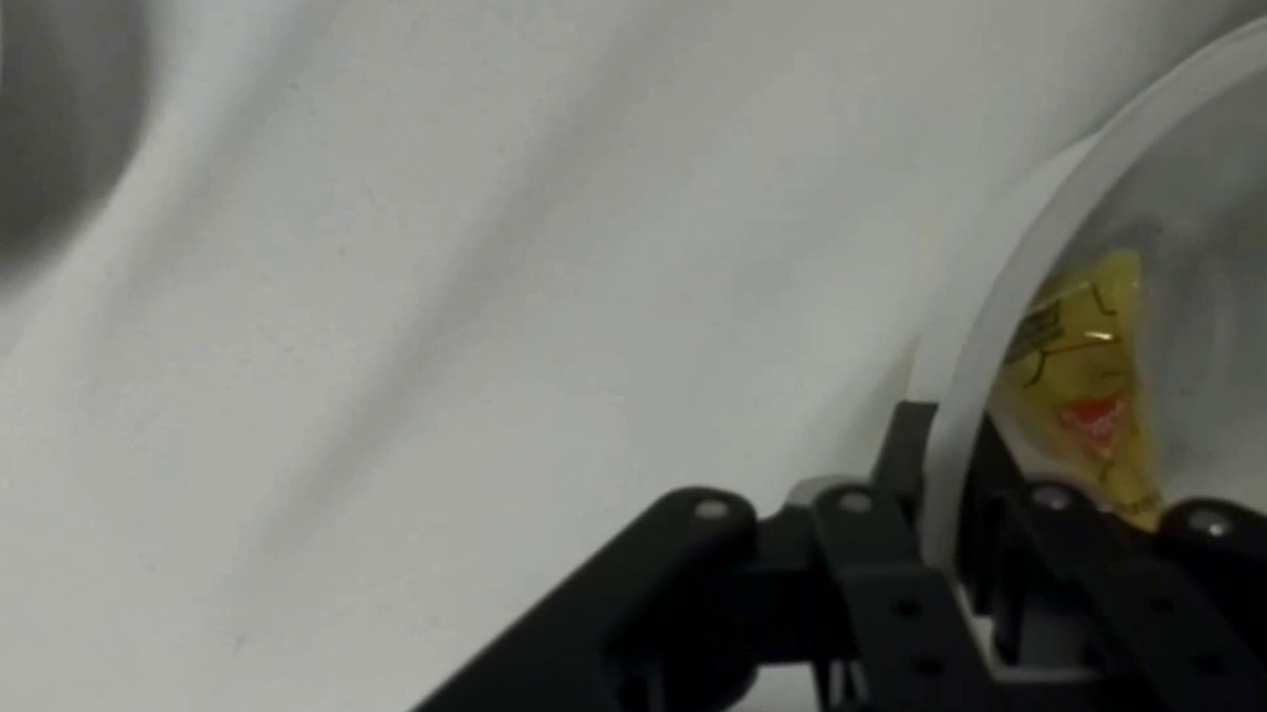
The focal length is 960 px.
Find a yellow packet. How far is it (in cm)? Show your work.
Pixel: (1069, 384)
Edge pixels: (1003, 403), (1140, 389)
Size in pixels = sqrt((1140 - 1003)^2 + (403 - 389)^2) = 138 px
Actual size: about 3.0 cm
Depth = focal length * actual size / size in pixels = 960 * 3.0 / 138 = 20.9 cm
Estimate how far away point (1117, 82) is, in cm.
20.8
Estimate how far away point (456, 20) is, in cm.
16.9
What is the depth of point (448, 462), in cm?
19.9
